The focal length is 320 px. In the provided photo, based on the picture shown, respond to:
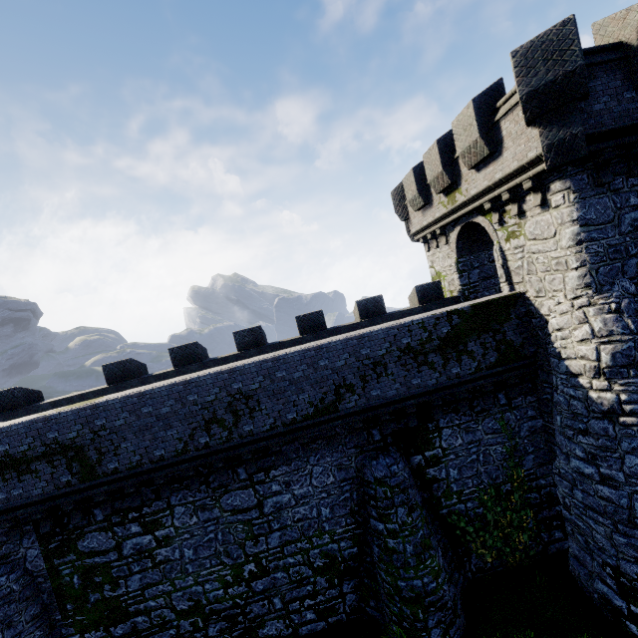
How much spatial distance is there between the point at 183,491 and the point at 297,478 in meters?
3.98

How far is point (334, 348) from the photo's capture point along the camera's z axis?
1098cm

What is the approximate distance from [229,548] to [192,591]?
6.41 ft

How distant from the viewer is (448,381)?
11.4 metres

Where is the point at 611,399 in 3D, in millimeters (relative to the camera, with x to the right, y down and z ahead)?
(8111, 2225, 8844)

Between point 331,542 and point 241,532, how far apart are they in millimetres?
3280

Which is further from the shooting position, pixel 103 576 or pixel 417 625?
pixel 103 576

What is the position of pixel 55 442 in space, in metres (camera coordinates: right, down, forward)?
(-8.50, 3.97, 10.28)

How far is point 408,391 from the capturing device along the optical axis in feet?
36.9

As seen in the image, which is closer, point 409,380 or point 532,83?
point 532,83

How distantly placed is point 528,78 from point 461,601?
657 inches

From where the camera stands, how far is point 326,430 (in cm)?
1116

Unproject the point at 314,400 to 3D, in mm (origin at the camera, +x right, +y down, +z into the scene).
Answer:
(-154, 2794, 10969)

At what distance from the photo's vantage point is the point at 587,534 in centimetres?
1027

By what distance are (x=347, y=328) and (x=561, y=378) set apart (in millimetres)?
8176

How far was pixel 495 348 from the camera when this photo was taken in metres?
11.5

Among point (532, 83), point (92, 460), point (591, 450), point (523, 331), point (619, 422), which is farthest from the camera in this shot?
point (523, 331)

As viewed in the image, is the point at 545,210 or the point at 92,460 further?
the point at 92,460

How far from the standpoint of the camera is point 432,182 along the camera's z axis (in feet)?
45.9

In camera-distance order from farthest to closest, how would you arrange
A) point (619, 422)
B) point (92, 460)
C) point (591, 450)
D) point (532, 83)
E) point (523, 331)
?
point (523, 331) → point (92, 460) → point (591, 450) → point (619, 422) → point (532, 83)

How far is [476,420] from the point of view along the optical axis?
39.5 ft

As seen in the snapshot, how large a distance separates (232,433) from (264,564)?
5149 mm

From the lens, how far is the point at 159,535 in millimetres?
11148
